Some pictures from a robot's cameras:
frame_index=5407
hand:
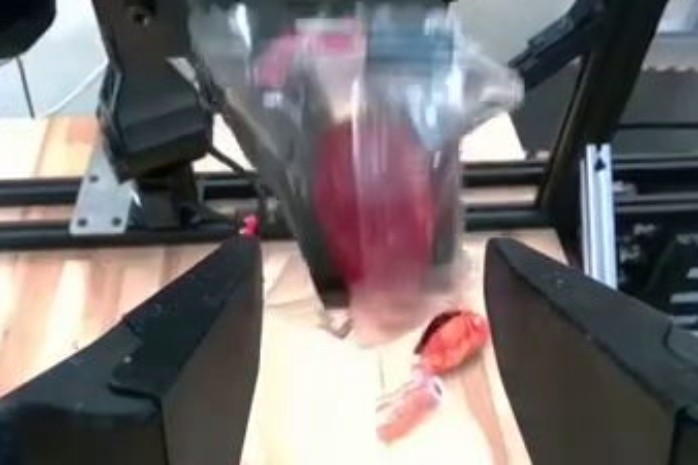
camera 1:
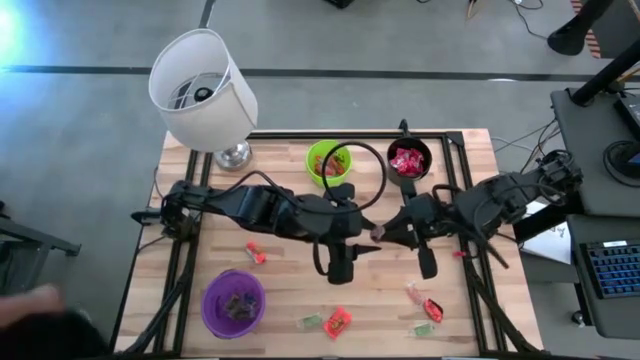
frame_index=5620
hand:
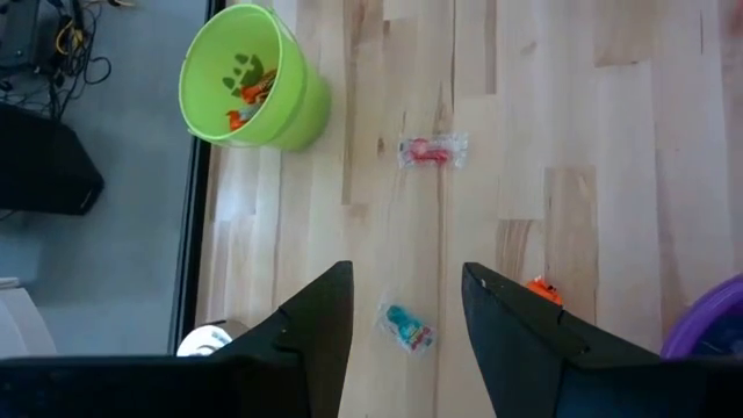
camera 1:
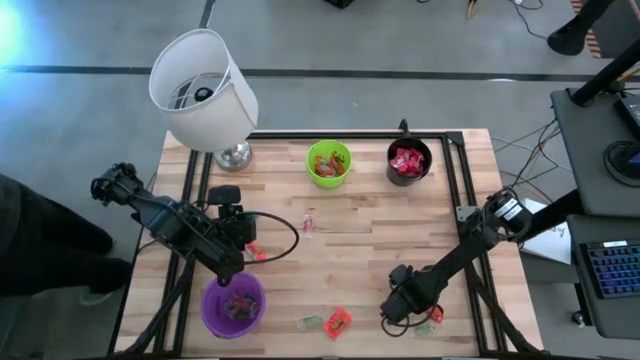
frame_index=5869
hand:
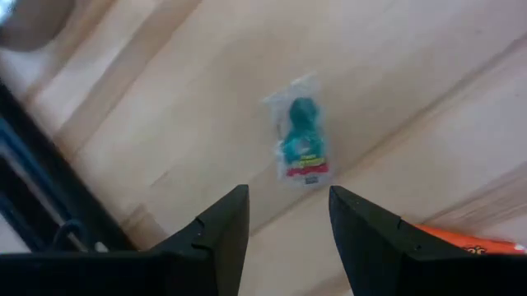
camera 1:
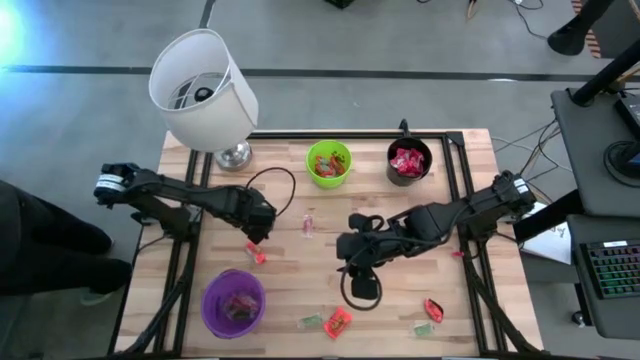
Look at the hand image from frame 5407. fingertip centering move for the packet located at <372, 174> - Left 0.1 inches, then up 1.1 inches.
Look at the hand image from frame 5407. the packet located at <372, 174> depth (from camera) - 2.9 inches.
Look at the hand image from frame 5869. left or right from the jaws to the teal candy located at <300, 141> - Right.
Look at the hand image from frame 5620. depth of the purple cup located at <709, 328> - 7.4 inches.
